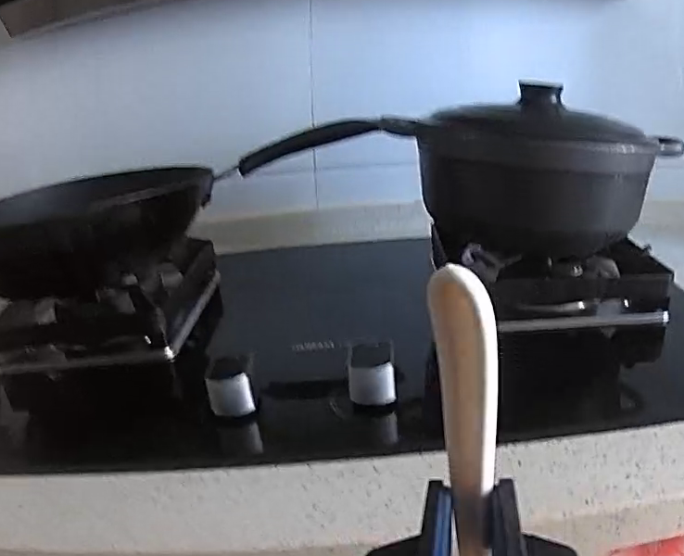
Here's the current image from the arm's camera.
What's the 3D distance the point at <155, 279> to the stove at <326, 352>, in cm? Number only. 18.6
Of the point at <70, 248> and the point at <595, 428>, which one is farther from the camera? point at <70, 248>
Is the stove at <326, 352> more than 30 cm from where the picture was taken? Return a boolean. true
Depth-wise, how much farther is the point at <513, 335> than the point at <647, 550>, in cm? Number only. 15.8
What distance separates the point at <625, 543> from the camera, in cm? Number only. 29.0
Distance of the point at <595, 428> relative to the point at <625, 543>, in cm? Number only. 8.6
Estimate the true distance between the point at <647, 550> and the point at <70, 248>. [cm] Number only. 50.4
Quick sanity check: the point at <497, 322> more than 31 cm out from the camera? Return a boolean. true
